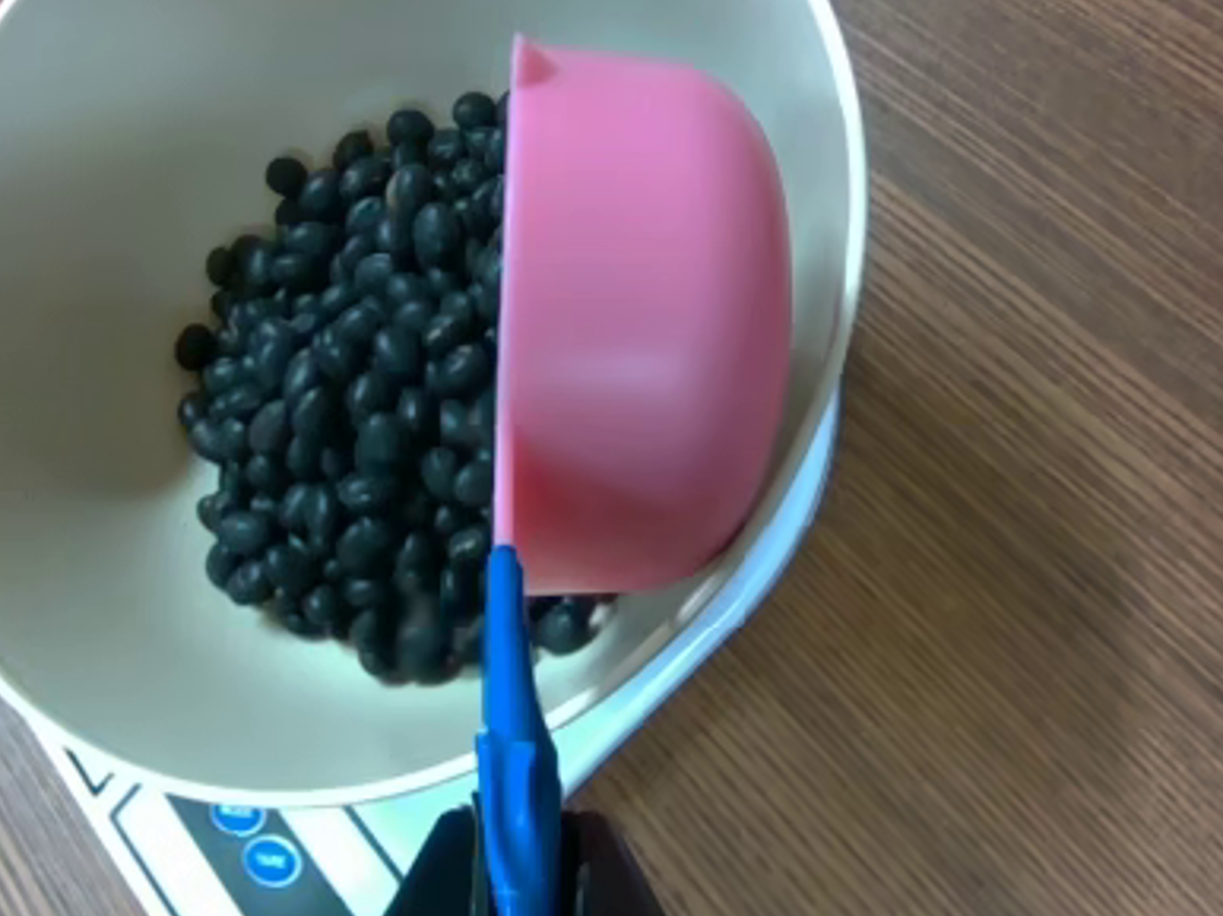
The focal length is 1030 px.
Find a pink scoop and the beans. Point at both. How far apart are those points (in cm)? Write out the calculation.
Pink scoop: at (632, 347), depth ~ 12.0 cm
Beans: at (346, 378), depth ~ 19.7 cm
Offset across the image ~ 4.7 cm
Depth offset = 19.7 - 12.0 = 7.7 cm
Straight-line distance = sqrt(offset across the image**2 + depth offset**2) = sqrt(4.7**2 + 7.7**2) = 9.0 cm
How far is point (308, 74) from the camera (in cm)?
21.3
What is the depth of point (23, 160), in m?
0.191
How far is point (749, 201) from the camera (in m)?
0.125
